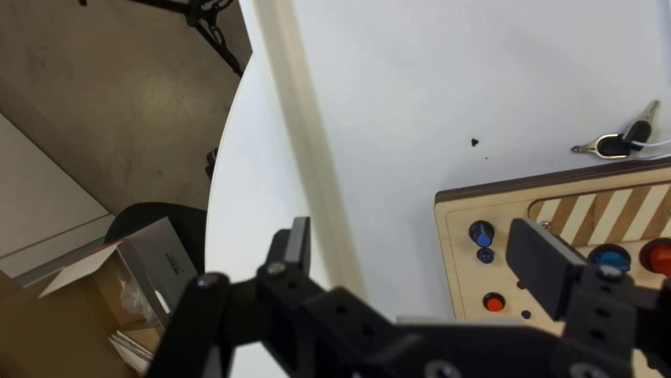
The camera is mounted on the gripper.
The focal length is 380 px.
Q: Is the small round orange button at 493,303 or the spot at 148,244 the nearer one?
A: the small round orange button at 493,303
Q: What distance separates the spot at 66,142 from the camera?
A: 1302 mm
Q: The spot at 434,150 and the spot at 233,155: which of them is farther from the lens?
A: the spot at 233,155
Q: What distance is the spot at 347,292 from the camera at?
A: 99 mm
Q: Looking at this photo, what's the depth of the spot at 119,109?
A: 1212 mm
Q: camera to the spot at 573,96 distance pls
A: 249 mm
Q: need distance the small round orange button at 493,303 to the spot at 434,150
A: 114 mm
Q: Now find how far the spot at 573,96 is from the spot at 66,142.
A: 1499 mm
